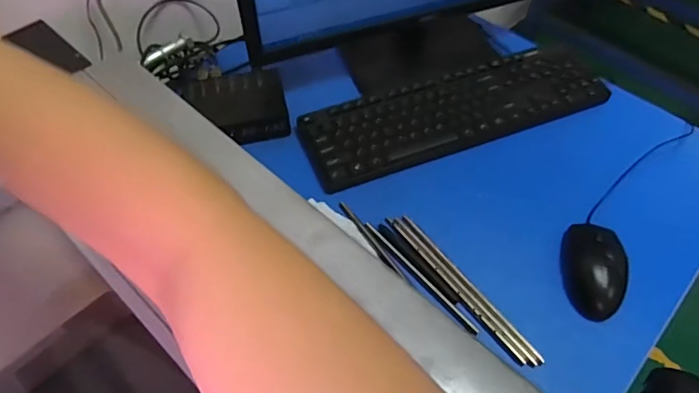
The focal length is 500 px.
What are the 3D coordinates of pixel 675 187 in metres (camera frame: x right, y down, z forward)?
(0.398, -0.011, 0.610)

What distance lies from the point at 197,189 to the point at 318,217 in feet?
0.561

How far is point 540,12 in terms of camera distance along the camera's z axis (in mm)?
1562

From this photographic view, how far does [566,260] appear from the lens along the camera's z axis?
55.2 cm

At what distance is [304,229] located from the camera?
1.147 feet

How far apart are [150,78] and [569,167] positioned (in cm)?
48.7

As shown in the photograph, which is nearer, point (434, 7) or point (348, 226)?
point (348, 226)

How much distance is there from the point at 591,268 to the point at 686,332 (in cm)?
98.2

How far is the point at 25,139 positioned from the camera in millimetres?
210

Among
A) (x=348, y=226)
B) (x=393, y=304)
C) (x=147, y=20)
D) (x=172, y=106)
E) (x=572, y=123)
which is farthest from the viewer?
(x=147, y=20)

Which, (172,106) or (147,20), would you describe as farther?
(147,20)

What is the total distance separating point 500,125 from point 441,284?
9.39 inches

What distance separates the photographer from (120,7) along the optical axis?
722 mm

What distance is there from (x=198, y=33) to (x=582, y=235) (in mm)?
652

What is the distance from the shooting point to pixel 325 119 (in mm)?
655

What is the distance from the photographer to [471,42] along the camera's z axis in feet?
2.529

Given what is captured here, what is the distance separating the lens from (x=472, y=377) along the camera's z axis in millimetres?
296

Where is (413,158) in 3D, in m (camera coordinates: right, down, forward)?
(0.080, -0.048, 0.632)

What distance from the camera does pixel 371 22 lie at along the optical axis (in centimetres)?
66.8

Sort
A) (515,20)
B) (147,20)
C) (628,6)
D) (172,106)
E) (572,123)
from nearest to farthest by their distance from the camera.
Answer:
(172,106)
(572,123)
(147,20)
(515,20)
(628,6)

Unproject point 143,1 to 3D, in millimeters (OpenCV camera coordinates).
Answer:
(-306, -291, 744)

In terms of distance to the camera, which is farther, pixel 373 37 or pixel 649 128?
pixel 373 37

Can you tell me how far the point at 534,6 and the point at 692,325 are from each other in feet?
3.271
